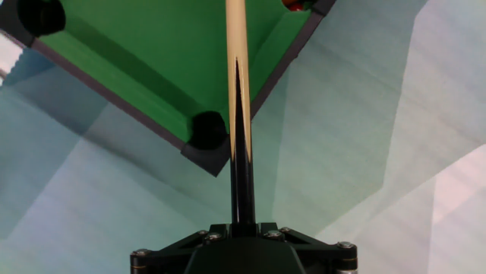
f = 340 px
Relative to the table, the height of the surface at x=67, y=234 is zero centimetres.
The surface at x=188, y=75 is six centimetres above the table.
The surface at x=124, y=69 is six centimetres above the table.
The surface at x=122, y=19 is six centimetres above the table.
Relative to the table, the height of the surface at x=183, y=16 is six centimetres.
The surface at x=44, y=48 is seven centimetres above the table.
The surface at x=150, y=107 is seven centimetres above the table.
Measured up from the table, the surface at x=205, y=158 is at eight centimetres.
